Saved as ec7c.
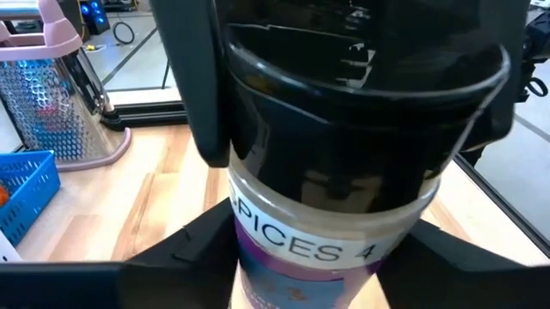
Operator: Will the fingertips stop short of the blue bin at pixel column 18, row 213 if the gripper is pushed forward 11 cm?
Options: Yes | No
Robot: Yes
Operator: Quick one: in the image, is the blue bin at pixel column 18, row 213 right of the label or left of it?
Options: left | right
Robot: left
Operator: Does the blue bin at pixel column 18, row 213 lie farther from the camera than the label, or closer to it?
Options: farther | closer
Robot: farther
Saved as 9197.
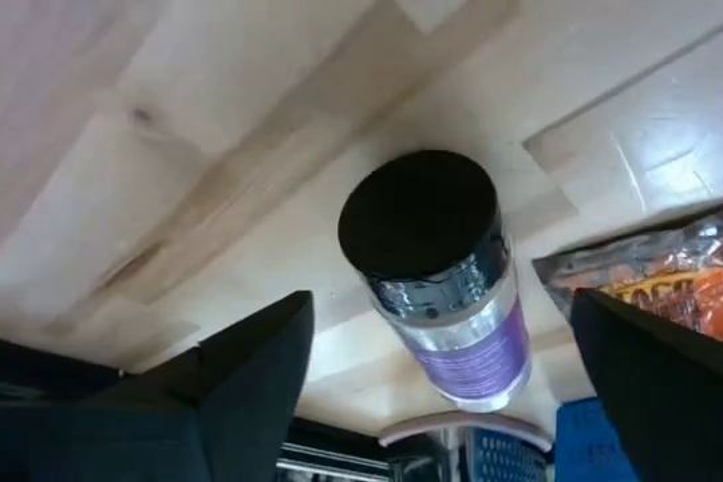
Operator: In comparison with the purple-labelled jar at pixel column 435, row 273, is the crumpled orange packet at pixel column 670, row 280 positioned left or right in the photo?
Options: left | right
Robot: right
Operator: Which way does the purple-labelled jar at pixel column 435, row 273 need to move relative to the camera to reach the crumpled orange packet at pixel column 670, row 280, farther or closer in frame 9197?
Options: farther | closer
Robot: farther
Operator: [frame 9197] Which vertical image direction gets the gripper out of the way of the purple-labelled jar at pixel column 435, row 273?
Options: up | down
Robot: down
